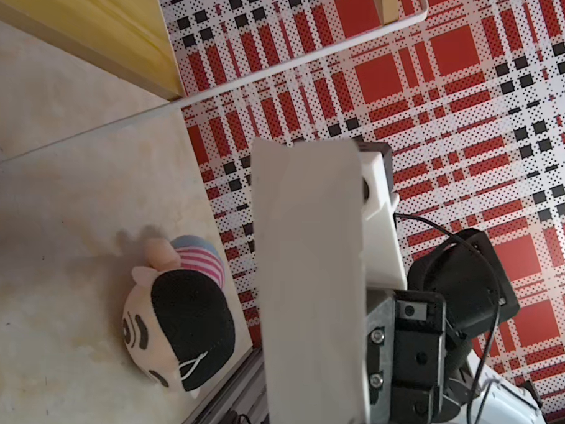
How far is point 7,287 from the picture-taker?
0.36 metres

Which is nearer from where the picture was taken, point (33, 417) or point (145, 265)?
point (33, 417)

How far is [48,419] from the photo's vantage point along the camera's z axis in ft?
1.17

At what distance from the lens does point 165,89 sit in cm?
32.2

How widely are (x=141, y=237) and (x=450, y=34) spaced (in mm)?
573

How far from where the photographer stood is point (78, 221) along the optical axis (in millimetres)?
448

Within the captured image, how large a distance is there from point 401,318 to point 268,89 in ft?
2.01

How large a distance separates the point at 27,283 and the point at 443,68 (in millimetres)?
640

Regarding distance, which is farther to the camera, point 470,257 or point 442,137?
point 442,137

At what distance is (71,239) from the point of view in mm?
432

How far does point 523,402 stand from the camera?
0.42 m

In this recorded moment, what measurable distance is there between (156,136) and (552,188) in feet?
2.10

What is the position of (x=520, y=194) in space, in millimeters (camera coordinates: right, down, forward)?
(417, -28, 667)

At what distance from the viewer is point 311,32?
2.458 feet

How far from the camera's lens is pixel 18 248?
14.98 inches

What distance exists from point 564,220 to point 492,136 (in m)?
0.19

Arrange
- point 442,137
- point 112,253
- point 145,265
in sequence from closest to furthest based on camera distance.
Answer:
point 112,253 < point 145,265 < point 442,137

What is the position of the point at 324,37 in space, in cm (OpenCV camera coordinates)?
(8.1, -29.0, 74.3)

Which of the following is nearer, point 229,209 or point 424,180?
point 424,180

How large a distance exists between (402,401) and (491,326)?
10.0 centimetres

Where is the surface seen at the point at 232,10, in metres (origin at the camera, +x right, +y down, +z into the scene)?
(-0.080, -0.338, 0.784)

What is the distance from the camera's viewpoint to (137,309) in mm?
419

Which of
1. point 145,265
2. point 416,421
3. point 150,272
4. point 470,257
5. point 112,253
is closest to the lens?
point 416,421
